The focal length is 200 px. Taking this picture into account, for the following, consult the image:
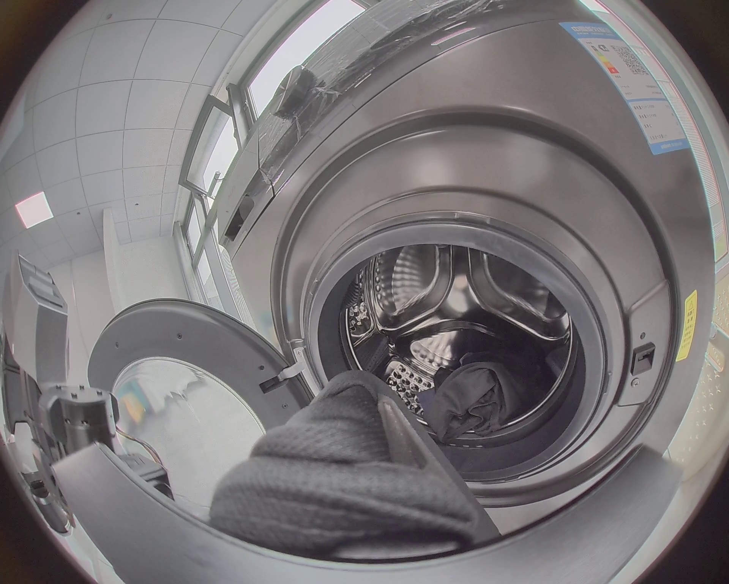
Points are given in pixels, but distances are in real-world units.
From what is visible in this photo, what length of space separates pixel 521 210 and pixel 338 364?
27.4 centimetres

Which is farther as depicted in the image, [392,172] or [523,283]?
[523,283]

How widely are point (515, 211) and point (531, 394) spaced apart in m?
0.258

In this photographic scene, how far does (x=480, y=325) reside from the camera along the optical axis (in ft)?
1.280

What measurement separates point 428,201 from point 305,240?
0.434 ft

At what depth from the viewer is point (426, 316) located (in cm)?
45.7

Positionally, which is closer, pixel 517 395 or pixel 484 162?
pixel 484 162

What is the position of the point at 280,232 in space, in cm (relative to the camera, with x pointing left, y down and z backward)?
(10.2, -7.0, -21.8)

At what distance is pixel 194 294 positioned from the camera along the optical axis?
2.513 metres

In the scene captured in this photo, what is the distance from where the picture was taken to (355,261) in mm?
174

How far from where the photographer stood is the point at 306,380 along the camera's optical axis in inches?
11.18

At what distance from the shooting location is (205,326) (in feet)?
0.743

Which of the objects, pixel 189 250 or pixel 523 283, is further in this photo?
pixel 189 250

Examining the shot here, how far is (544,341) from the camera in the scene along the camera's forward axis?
324 mm

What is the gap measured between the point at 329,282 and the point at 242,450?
0.964 feet

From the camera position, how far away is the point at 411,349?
0.523 m

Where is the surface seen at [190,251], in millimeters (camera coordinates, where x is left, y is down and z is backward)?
(2850, -637, -2490)

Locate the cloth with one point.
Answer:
(342, 472)
